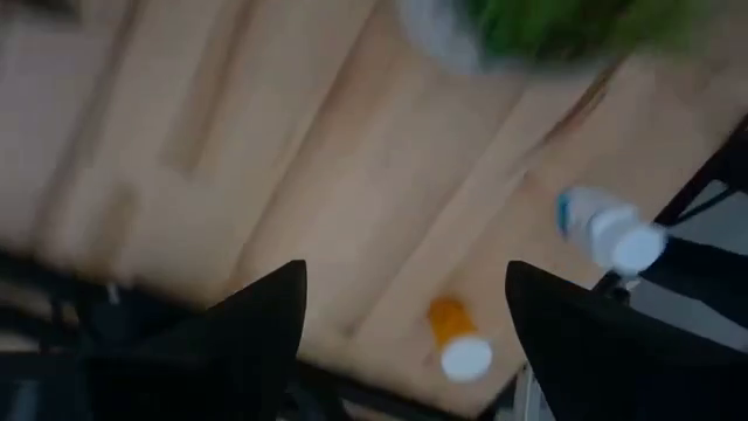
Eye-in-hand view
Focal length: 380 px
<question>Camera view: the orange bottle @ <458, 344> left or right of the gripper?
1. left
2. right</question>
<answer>2. right</answer>
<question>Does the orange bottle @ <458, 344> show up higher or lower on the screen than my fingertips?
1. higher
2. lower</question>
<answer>2. lower</answer>
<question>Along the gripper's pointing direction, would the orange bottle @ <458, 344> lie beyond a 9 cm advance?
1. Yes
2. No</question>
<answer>1. Yes</answer>
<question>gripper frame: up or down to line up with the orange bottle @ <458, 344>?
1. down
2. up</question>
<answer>1. down</answer>
